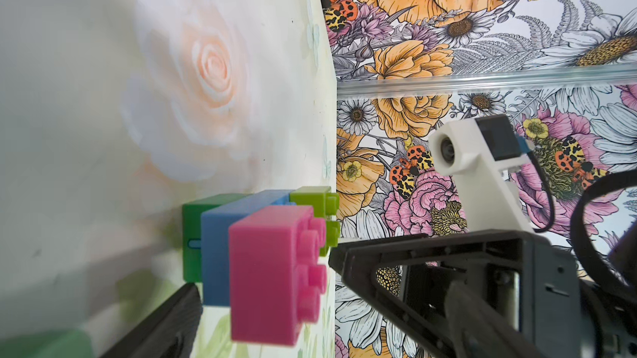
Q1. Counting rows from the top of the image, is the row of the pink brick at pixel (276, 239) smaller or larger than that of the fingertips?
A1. Smaller

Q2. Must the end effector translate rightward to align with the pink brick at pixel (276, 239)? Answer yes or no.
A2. No

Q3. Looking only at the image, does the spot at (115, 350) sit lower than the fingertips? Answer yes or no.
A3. Yes

